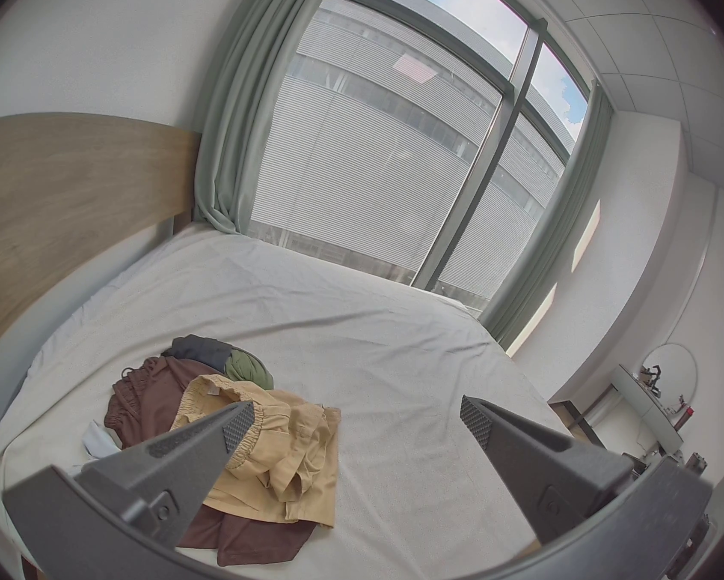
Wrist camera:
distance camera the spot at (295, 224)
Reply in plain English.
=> I'd say 130.3cm.
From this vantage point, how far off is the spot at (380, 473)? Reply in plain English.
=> 39.5cm, roughly.
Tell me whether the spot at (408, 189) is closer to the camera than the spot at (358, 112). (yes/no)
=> no
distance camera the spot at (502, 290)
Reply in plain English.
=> Around 175.6cm.
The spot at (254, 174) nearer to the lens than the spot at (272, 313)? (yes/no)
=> no
